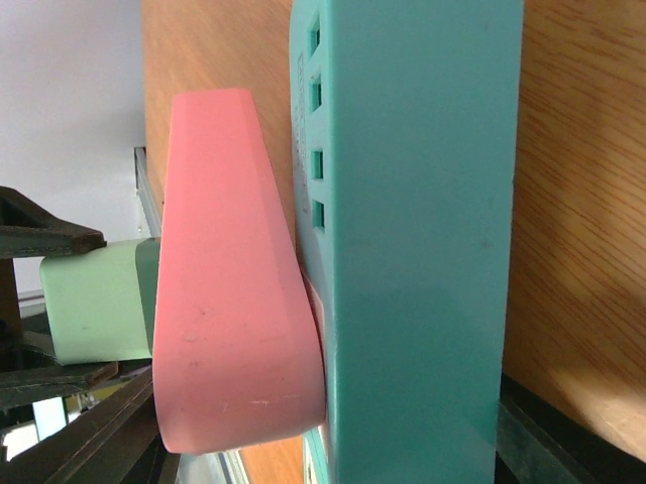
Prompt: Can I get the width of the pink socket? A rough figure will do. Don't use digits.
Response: Three centimetres.

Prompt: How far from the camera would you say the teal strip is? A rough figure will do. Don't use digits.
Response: Six centimetres.

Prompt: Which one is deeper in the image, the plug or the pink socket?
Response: The plug.

